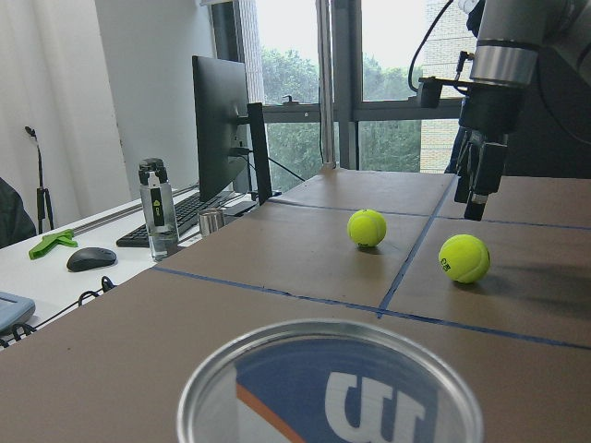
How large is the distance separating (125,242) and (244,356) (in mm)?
768

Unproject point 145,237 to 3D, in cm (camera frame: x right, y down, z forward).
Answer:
(-39.5, 3.6, 112.9)

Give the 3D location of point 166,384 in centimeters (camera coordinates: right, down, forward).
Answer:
(-13.3, 16.6, 44.3)

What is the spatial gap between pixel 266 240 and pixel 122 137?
5.801 ft

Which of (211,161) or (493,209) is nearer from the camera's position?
(493,209)

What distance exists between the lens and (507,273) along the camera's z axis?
0.632 meters

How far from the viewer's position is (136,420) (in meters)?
0.397

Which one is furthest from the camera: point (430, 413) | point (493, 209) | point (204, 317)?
point (493, 209)

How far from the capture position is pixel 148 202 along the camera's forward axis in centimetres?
96.4

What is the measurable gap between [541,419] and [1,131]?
2.895 m

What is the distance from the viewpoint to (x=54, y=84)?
92.17 inches

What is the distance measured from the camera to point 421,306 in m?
0.557

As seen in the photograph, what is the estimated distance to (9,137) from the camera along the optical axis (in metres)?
2.471

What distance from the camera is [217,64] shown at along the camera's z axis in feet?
3.414

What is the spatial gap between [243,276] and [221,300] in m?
0.079

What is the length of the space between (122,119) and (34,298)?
162.4 cm

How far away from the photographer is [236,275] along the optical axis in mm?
683

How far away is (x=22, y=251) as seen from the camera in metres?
1.133

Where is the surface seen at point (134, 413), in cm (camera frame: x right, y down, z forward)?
(-15.3, 18.0, 40.5)

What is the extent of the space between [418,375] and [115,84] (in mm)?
2267

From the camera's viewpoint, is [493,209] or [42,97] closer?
[493,209]

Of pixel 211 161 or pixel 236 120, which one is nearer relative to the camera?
pixel 211 161

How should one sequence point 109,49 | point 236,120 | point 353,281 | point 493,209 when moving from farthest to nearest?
1. point 109,49
2. point 236,120
3. point 493,209
4. point 353,281
